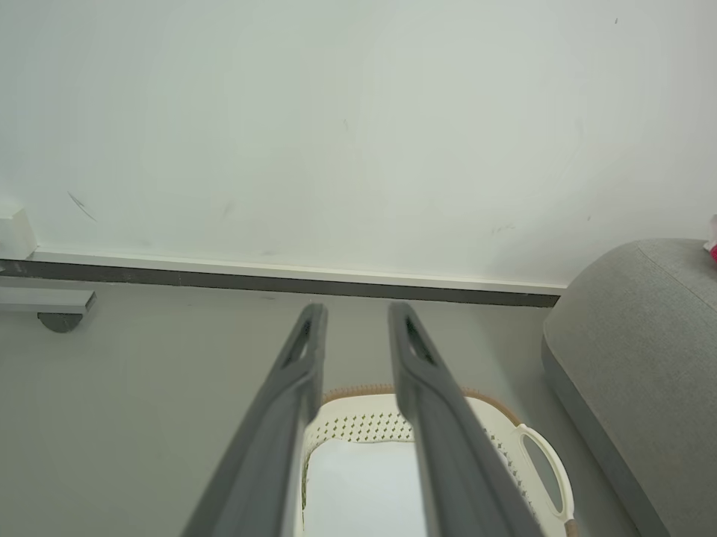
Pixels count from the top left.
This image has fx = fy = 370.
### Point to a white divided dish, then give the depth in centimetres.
White divided dish not visible.

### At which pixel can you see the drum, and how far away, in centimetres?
Drum not found.

